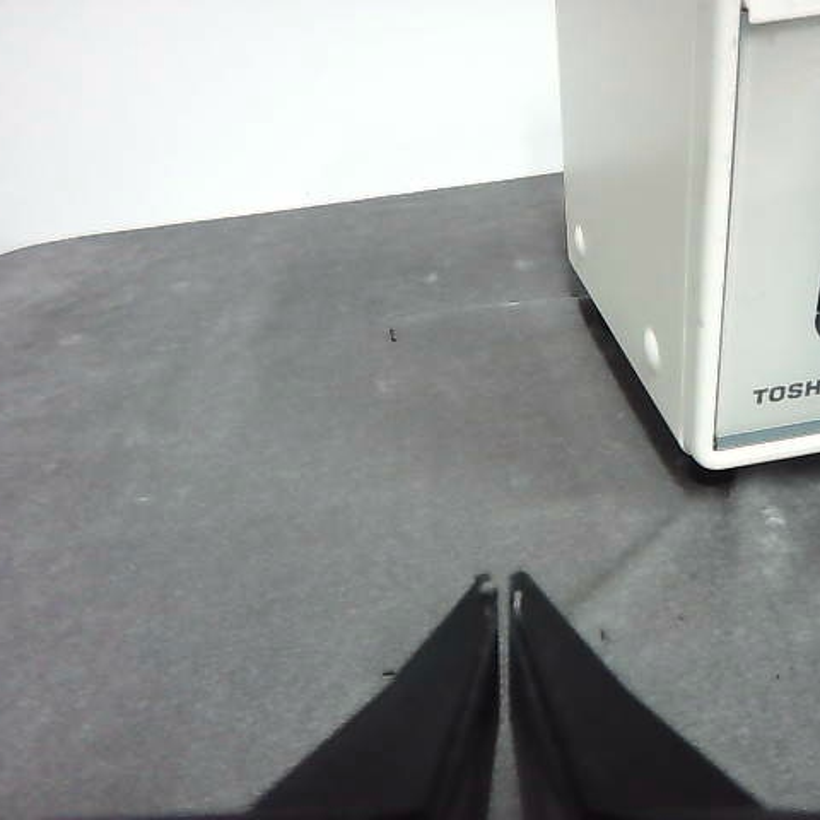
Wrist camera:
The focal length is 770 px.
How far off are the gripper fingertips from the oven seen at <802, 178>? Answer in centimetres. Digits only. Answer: 16
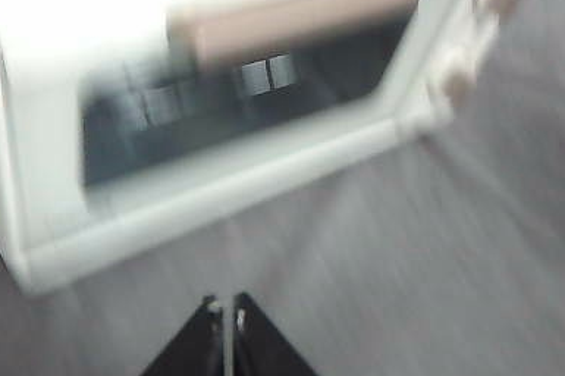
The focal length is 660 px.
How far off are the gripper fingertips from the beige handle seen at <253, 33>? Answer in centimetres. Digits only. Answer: 19
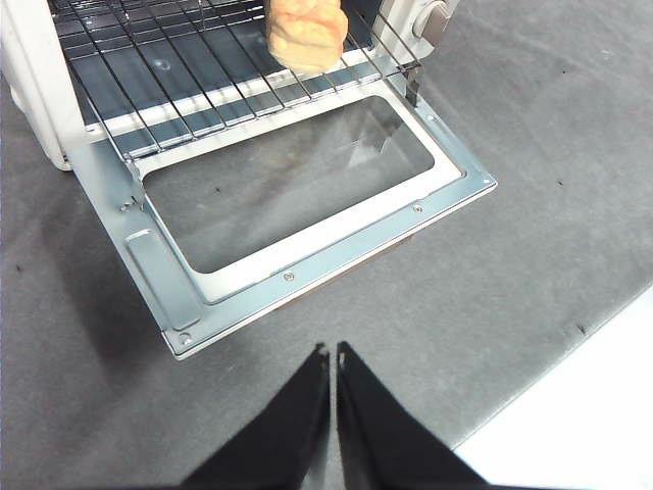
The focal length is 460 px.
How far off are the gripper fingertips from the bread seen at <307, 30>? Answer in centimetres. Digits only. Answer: 25
